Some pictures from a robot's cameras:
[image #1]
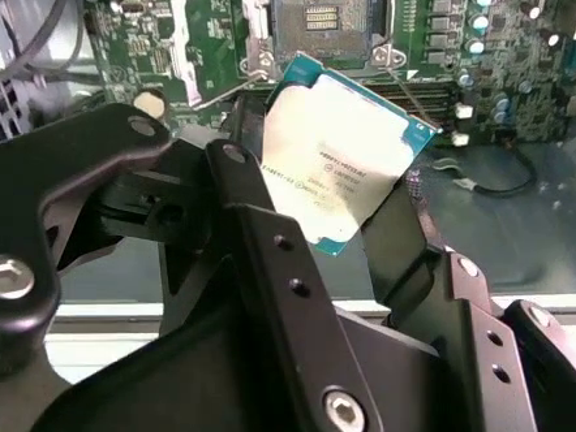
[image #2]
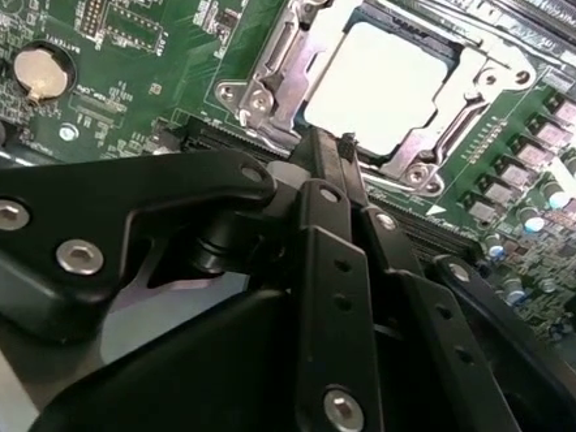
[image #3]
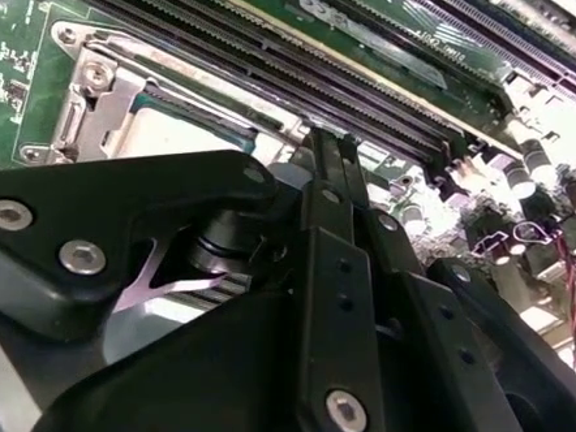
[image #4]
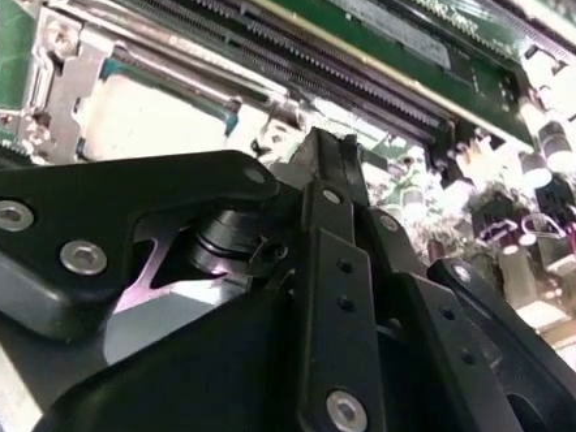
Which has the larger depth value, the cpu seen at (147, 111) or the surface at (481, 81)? cpu seen at (147, 111)
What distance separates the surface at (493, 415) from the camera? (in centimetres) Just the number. 7.4
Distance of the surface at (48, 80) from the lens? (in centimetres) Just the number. 15.4
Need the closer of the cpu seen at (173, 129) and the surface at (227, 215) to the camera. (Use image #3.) surface at (227, 215)
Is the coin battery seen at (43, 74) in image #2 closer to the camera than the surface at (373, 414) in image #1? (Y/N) N
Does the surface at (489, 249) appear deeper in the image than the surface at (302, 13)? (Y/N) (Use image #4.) Y
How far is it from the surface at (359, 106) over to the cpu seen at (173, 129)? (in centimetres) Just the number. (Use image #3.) 6.1
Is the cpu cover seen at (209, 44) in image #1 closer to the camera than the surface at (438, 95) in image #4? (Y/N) N
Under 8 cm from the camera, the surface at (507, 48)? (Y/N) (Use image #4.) N
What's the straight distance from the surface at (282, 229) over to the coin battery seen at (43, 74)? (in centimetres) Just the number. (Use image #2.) 13.1
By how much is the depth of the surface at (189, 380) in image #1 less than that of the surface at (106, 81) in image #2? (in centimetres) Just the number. 13.1
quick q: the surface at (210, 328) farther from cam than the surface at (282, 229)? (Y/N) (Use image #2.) N
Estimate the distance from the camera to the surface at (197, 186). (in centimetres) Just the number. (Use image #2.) 9.8
